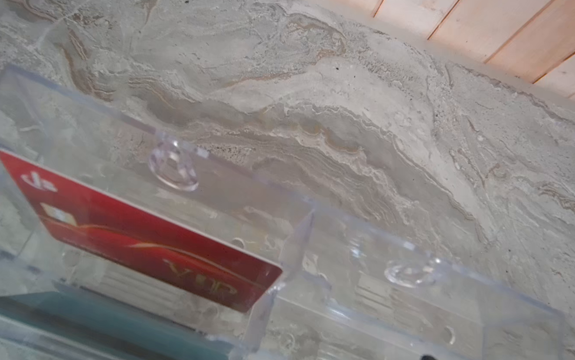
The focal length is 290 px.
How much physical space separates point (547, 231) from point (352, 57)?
0.220 m

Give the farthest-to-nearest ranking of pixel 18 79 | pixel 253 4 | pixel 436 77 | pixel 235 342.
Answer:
pixel 436 77
pixel 253 4
pixel 18 79
pixel 235 342

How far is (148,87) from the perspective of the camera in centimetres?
20.6

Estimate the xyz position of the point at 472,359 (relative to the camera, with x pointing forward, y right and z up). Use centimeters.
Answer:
(19.8, 12.9, -11.8)

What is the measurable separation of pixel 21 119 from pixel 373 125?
0.243 metres

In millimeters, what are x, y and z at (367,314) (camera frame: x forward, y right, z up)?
(189, 53, -84)

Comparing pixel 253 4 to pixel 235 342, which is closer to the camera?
pixel 235 342

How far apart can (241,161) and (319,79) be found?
0.320 feet

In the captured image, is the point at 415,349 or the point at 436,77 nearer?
the point at 415,349

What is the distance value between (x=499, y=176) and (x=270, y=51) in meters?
0.224

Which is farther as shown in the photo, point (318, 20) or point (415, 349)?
point (318, 20)

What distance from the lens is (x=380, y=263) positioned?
0.205 metres

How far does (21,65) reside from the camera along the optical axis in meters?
0.188

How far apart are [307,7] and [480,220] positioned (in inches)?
8.90

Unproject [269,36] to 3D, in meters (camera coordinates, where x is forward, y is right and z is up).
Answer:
(0.251, -0.016, 0.109)

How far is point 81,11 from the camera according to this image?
0.213 m

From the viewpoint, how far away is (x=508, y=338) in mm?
211

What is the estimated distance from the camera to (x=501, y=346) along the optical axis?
20.7 centimetres

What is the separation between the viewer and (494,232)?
9.53 inches

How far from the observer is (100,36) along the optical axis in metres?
0.210

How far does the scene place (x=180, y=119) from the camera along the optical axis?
0.204 m

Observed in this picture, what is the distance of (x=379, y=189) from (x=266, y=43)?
5.62 inches

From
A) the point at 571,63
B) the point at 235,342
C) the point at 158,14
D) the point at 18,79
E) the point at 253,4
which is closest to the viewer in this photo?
the point at 235,342
